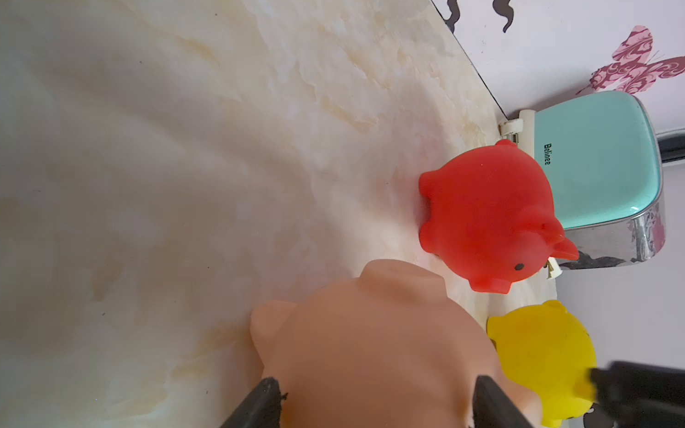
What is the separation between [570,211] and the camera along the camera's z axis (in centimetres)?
43.0

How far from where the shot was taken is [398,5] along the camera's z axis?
305 millimetres

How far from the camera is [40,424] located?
10.3 cm

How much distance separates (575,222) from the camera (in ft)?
1.388

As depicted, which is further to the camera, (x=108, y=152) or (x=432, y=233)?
(x=432, y=233)

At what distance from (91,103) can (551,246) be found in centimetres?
27.3

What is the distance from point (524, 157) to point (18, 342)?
0.293m

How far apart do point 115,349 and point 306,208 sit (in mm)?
104

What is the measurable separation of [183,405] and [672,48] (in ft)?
2.385

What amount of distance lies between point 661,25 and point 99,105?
65.9 cm

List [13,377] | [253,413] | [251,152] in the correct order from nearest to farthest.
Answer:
[253,413] < [13,377] < [251,152]

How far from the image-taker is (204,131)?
151 millimetres

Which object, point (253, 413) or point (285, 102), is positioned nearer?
point (253, 413)

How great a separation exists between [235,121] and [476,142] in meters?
0.353

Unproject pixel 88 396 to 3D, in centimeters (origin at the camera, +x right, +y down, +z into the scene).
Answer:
(-8.4, 5.8, 11.1)

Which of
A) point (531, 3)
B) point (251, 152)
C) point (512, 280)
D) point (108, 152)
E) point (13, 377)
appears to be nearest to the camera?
point (13, 377)

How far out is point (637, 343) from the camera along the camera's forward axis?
599 millimetres

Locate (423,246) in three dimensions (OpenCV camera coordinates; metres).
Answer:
(0.075, 0.027, 0.272)

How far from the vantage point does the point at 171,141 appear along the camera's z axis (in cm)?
14.1

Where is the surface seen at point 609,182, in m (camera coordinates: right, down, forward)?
(0.386, -0.043, 0.410)

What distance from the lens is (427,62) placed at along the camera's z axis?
33.6cm

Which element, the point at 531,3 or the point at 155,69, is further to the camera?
the point at 531,3

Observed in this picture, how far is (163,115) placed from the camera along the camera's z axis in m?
0.140
